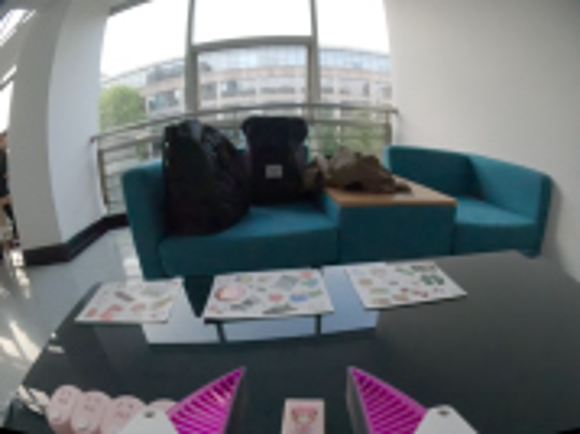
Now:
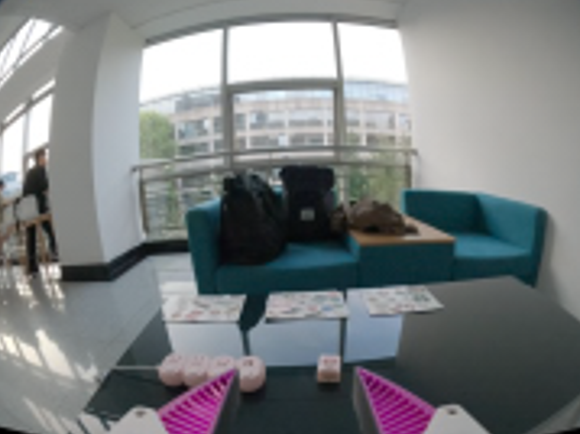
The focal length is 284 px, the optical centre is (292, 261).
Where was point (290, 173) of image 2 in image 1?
[253, 125]
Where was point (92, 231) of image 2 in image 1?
[49, 210]
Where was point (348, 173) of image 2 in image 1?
[322, 133]
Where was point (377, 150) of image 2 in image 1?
[354, 110]
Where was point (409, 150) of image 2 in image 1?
[390, 109]
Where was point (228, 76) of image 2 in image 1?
[193, 36]
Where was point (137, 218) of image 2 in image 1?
[97, 192]
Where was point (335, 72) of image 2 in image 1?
[309, 31]
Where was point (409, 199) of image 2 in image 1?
[395, 156]
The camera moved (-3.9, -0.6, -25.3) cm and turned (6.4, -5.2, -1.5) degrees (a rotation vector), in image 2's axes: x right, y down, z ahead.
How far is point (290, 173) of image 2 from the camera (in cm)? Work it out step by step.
Same point in image 1: (253, 125)
Lens distortion: too large to triangulate
Depth by eye ≈ 154.1 cm
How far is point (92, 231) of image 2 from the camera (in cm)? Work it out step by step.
Same point in image 1: (49, 210)
Lens distortion: too large to triangulate
Depth by eye ≈ 230.0 cm
